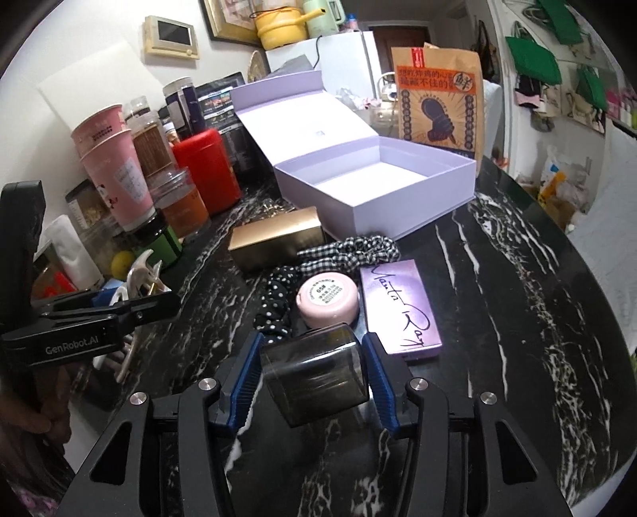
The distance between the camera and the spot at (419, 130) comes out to 0.347 meters.
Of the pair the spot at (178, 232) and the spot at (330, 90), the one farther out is the spot at (330, 90).
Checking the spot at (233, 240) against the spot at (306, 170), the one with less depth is the spot at (233, 240).
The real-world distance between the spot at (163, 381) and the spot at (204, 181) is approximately 0.326 meters.
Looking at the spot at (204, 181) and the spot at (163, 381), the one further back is the spot at (204, 181).
